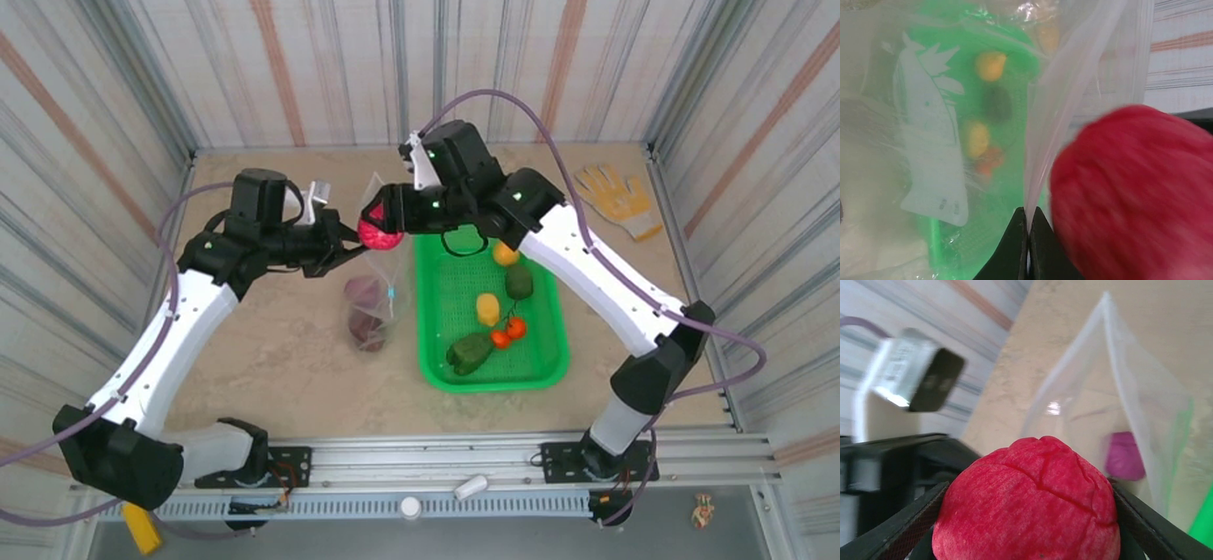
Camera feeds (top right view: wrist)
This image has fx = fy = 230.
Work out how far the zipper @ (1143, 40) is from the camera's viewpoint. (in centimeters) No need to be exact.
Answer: 66 centimeters
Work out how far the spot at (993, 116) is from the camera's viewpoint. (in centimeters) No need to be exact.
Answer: 36 centimeters
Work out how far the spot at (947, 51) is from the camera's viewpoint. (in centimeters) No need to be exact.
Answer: 33 centimeters
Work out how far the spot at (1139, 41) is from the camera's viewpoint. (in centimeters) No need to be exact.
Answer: 67 centimeters
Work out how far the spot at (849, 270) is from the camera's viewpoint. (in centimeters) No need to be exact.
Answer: 28 centimeters
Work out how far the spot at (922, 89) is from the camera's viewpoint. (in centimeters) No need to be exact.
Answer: 31 centimeters
